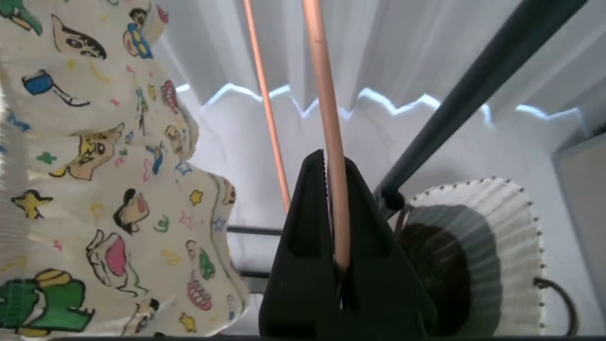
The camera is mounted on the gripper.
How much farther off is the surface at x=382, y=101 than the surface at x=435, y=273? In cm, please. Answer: Roughly 26 centimetres farther from the camera.
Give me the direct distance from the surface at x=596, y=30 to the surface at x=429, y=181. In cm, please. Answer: About 61 centimetres apart.
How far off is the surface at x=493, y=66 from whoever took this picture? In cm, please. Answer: That's 16 centimetres.
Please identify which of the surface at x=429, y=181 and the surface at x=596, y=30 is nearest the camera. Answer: The surface at x=596, y=30 sits closer.
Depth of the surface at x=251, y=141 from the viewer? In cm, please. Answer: Estimated at 116 centimetres.
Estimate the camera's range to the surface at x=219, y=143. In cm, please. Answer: Approximately 116 centimetres.
